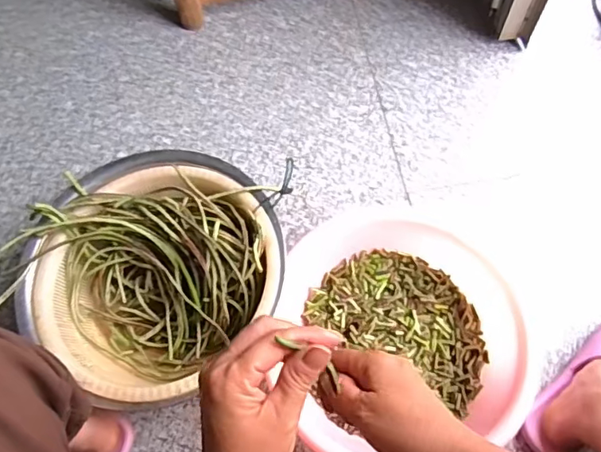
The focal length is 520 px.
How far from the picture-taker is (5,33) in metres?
1.01

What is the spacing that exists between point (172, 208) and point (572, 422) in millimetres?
548

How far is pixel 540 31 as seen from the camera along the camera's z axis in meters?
0.96

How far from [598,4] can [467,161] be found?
463mm

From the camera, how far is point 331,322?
28.63 inches

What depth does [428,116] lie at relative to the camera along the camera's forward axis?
885mm

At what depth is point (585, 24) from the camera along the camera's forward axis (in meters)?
0.97

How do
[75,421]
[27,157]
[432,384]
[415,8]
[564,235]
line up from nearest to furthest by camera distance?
[75,421] → [432,384] → [564,235] → [27,157] → [415,8]

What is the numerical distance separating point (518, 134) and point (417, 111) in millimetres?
174

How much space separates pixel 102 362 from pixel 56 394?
269 millimetres

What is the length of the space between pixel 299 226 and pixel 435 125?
11.44 inches

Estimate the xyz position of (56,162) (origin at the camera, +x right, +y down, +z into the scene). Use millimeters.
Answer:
(-417, -109, 881)

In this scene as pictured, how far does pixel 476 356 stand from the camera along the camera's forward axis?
2.313ft

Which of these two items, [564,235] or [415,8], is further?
[415,8]

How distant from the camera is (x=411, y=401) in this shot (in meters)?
0.34

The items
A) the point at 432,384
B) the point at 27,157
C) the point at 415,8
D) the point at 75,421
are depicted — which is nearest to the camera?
the point at 75,421

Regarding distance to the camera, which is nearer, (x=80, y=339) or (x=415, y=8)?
(x=80, y=339)

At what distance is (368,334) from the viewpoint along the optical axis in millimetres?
698

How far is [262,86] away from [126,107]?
0.25 m

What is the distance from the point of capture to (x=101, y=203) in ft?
2.38

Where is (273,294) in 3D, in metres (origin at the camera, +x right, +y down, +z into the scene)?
(-0.034, 0.084, 0.653)

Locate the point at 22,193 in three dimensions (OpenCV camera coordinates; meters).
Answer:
(-0.463, -0.054, 0.862)
